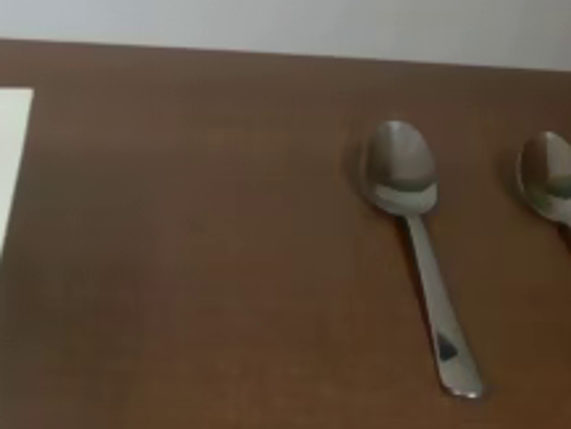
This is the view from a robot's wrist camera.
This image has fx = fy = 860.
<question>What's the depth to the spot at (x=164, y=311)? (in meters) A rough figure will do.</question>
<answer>I'd say 0.37m.</answer>
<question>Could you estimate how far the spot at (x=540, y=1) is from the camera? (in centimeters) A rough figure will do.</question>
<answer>Somewhere near 64cm.</answer>
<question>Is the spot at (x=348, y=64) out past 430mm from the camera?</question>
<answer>Yes.</answer>
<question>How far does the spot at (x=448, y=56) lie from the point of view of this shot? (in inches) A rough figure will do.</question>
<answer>The spot at (x=448, y=56) sits about 26in away.</answer>
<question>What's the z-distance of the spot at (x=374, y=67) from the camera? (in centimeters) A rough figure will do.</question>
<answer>62cm or so.</answer>
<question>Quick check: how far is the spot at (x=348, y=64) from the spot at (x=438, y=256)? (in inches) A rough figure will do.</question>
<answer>It comes to 9in.</answer>
